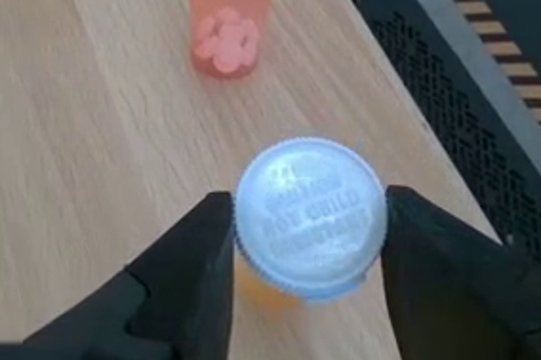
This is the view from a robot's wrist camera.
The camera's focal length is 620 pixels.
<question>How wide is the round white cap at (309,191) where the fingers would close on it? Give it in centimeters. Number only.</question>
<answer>2.5</answer>
